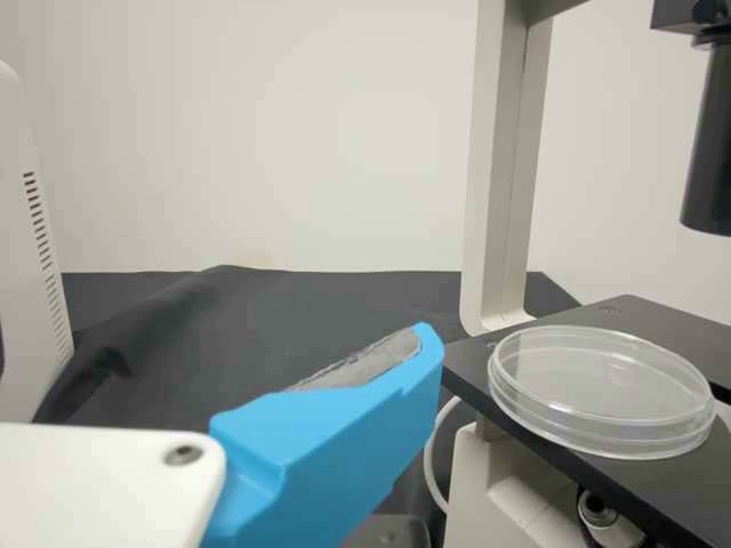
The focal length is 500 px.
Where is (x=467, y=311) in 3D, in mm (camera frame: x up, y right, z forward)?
(-23, 68, 316)

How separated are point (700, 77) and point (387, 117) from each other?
1.400ft

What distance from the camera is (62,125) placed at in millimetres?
732

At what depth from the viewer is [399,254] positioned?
781 mm

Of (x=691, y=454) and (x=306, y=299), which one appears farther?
(x=306, y=299)

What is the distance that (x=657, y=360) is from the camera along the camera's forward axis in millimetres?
223

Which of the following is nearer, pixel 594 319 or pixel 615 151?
pixel 594 319

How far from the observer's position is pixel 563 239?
0.784 metres

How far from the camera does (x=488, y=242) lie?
0.990 feet

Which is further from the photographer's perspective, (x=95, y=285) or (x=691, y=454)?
(x=95, y=285)

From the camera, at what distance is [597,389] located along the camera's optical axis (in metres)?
0.208

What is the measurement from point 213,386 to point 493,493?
11.16 inches

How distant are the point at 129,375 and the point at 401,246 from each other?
1.415ft

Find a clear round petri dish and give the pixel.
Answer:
(602,389)

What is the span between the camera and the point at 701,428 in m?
0.186

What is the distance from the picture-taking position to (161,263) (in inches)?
31.66

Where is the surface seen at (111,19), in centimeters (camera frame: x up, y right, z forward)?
(34.5, -33.6, 67.9)

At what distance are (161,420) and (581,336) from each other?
346 millimetres
